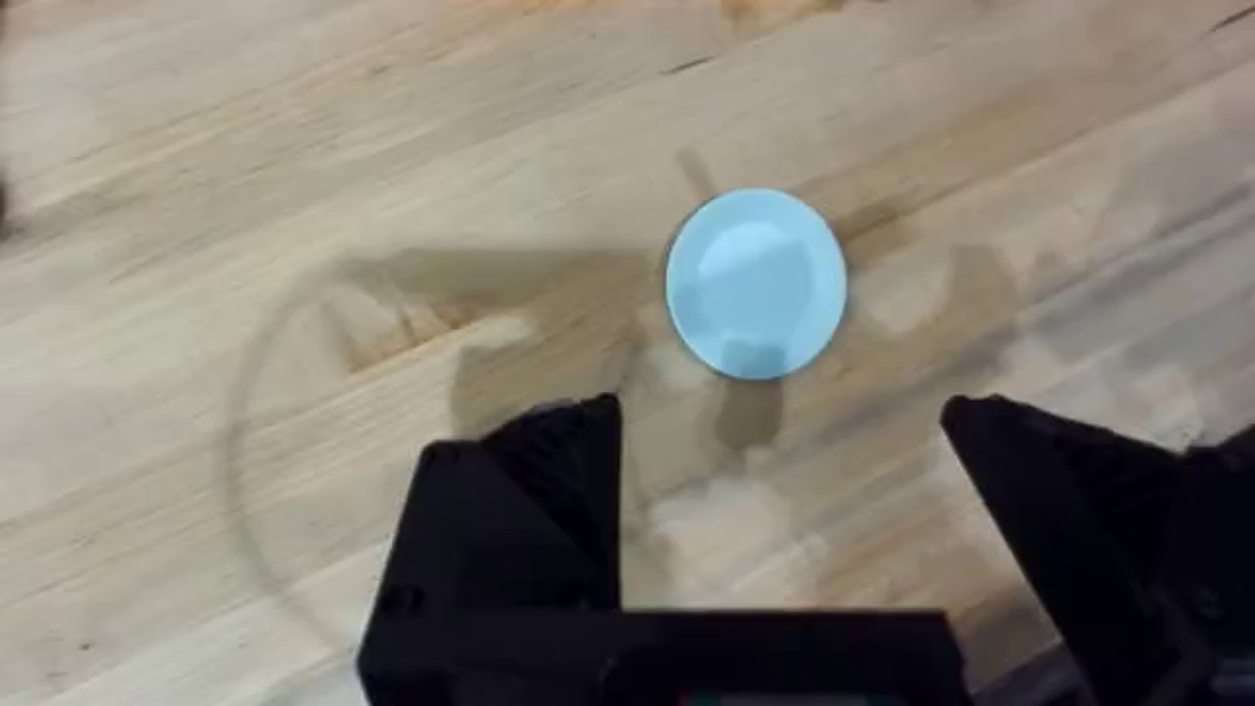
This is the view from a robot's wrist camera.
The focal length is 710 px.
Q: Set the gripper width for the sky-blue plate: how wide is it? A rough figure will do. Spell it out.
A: one hundred seventeen millimetres
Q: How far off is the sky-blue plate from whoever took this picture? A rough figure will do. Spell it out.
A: four hundred thirty-three millimetres
